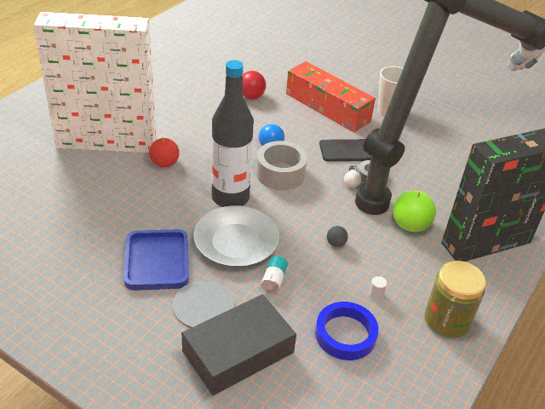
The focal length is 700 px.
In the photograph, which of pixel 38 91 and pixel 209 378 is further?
pixel 38 91

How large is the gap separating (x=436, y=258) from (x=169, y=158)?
0.563 m

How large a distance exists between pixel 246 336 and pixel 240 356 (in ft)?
0.129

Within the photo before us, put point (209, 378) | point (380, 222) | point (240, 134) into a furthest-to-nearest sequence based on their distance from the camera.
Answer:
point (380, 222) > point (240, 134) > point (209, 378)

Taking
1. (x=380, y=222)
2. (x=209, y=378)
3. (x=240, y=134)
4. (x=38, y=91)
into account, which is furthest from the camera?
(x=38, y=91)

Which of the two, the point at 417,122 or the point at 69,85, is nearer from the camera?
the point at 69,85

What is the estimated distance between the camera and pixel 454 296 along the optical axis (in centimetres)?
110.5

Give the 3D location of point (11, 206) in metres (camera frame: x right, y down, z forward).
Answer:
(-0.501, 0.004, 1.340)

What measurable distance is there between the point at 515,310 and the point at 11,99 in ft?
3.846

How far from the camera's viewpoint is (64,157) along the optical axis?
1.460 m

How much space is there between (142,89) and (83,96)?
122 millimetres

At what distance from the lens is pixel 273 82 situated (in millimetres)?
1724

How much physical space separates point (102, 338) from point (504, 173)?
716 millimetres

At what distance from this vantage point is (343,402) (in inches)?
42.00

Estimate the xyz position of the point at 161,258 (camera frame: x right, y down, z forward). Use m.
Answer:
(-0.200, 0.097, 1.260)

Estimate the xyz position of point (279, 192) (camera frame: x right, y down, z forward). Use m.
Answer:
(0.015, -0.023, 1.418)

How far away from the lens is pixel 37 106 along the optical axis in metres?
1.589

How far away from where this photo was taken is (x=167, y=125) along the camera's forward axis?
5.131ft

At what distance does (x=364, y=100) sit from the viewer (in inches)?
61.74

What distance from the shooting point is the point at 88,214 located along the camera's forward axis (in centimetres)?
133.8

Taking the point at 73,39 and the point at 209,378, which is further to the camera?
the point at 73,39

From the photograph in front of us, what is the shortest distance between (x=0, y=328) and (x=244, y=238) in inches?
17.69

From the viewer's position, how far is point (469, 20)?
80.05 inches
